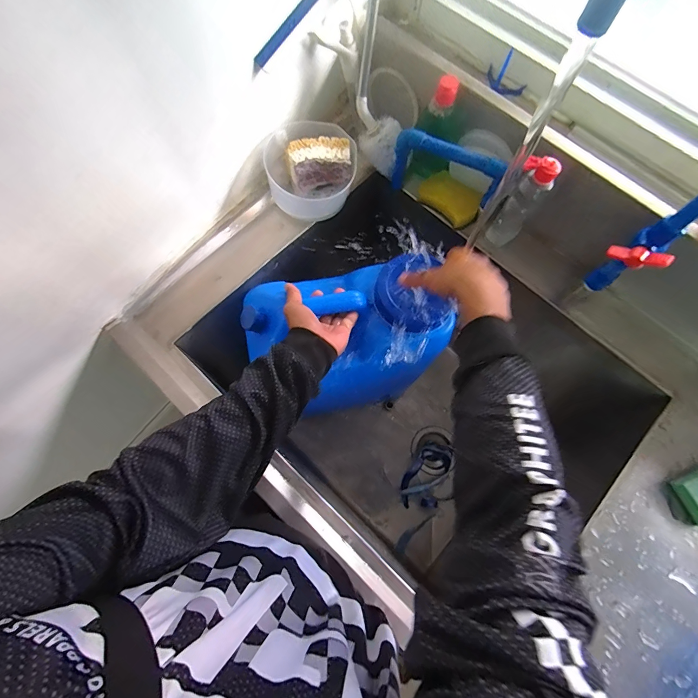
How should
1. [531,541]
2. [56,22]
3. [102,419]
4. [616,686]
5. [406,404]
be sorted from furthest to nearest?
1. [406,404]
2. [102,419]
3. [616,686]
4. [56,22]
5. [531,541]

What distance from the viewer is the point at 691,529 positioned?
501 millimetres

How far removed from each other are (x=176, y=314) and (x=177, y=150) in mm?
228

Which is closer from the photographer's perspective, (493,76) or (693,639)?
(693,639)

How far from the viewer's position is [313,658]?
241mm

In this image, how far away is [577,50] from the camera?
235mm

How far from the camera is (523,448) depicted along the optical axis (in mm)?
276

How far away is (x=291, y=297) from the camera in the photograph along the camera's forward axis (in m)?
0.497

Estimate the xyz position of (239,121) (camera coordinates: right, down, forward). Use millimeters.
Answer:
(-153, -317, 513)

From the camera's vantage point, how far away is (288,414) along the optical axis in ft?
1.286

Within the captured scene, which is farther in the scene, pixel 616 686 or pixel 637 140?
pixel 637 140

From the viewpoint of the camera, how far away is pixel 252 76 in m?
0.488

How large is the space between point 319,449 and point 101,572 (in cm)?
63.5

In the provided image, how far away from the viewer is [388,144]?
59.9 centimetres

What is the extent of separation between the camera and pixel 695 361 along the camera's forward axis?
0.577 m

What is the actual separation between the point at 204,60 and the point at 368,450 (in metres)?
0.764

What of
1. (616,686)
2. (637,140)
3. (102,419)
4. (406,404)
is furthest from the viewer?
(406,404)

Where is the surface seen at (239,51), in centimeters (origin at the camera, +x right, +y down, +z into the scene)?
(-13.4, -36.5, 45.3)

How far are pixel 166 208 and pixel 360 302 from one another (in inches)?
11.62

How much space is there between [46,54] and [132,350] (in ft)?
1.122

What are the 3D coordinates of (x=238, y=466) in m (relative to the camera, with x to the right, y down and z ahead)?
(-0.110, 0.117, 0.367)

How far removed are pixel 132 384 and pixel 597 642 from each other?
2.482 feet

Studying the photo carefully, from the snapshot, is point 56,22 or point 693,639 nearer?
point 56,22
